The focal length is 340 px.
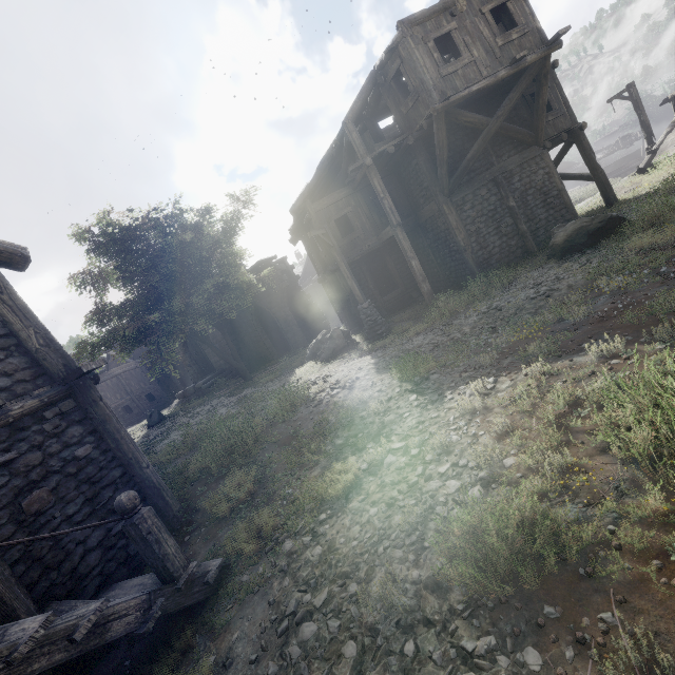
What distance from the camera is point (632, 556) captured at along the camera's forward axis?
103 inches

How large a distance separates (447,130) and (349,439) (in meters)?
13.4

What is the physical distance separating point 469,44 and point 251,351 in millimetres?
21304

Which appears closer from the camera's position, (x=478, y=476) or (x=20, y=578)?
(x=478, y=476)

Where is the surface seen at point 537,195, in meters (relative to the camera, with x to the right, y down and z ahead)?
(8.57, -6.08, 14.48)

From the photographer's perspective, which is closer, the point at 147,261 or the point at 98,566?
the point at 98,566

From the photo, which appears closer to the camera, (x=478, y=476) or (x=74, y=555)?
(x=478, y=476)

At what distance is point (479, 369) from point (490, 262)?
9057mm

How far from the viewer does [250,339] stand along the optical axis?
83.7 ft

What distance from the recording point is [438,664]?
8.57ft

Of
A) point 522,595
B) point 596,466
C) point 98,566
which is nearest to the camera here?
point 522,595

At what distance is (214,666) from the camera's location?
3.64 metres

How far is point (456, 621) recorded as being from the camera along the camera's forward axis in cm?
283

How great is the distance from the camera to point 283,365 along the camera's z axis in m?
19.0

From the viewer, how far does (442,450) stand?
5.06 metres

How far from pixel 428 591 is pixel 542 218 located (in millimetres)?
15808

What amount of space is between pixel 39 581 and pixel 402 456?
5622mm

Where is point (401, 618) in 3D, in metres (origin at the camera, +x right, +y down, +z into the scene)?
(0.58, 2.57, 3.09)

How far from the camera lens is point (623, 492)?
3.11 m

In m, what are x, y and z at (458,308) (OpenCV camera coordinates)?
(4.20, -1.01, 11.73)

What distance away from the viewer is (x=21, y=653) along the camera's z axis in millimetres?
2920

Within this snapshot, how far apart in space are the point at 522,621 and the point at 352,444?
14.1 ft

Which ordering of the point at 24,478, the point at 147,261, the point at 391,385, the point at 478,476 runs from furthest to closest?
the point at 147,261
the point at 391,385
the point at 24,478
the point at 478,476
